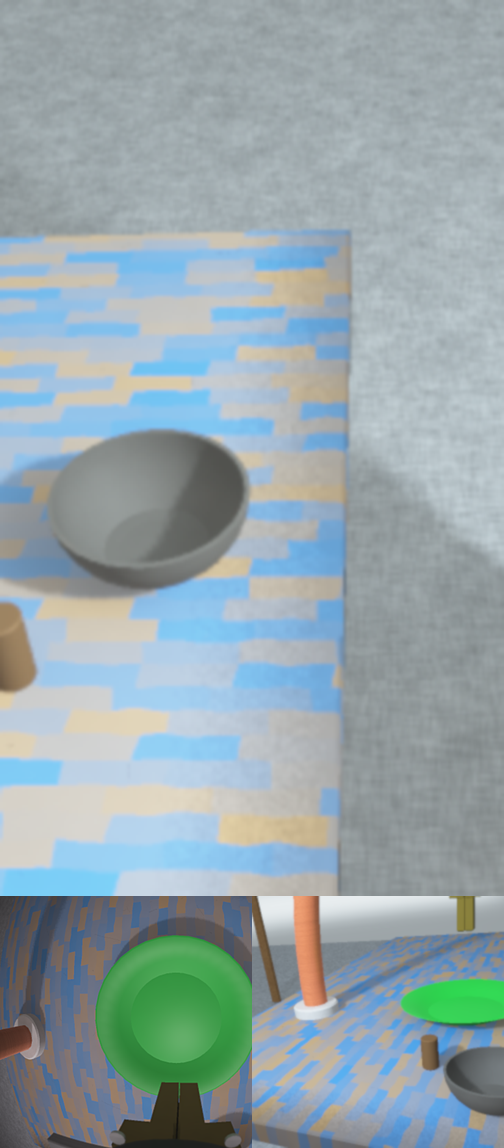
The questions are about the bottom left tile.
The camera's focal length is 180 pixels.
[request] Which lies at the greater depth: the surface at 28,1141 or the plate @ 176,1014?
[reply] The surface at 28,1141.
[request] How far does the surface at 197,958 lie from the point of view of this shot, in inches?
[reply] Approx. 8.8 inches.
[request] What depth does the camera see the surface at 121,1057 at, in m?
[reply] Approx. 0.271 metres.
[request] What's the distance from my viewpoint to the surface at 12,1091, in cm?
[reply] Approx. 142.4 centimetres.
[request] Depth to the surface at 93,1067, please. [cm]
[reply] Approx. 31.1 centimetres.
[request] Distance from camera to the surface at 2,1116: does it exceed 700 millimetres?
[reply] Yes.
